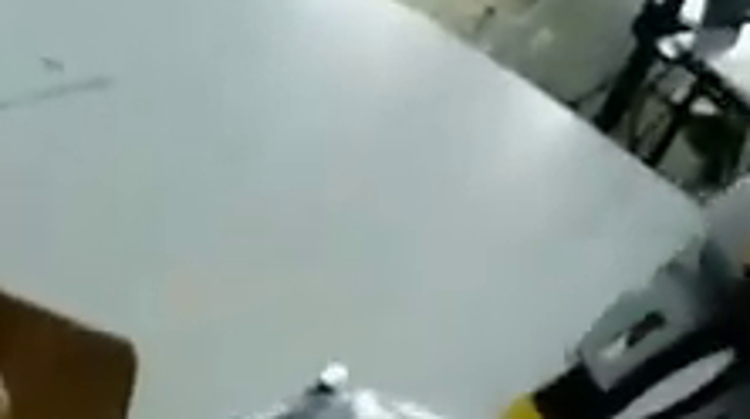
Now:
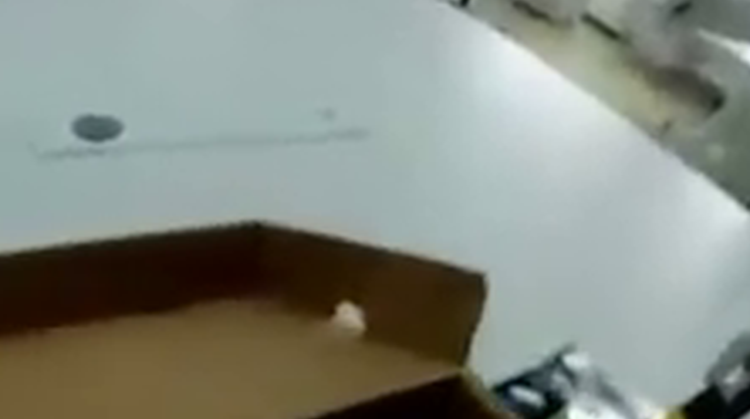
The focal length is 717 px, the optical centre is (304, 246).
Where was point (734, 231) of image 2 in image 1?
[573, 142]
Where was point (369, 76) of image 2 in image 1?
[117, 8]
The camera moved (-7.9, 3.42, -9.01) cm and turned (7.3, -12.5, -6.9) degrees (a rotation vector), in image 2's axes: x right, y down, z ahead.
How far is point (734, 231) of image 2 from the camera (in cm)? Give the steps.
Same point in image 1: (573, 142)
Lens distortion: too large to triangulate
Estimated depth ≈ 69.4 cm
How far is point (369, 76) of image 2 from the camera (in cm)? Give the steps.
Same point in image 1: (117, 8)
Lens distortion: too large to triangulate
Estimated depth ≈ 74.6 cm
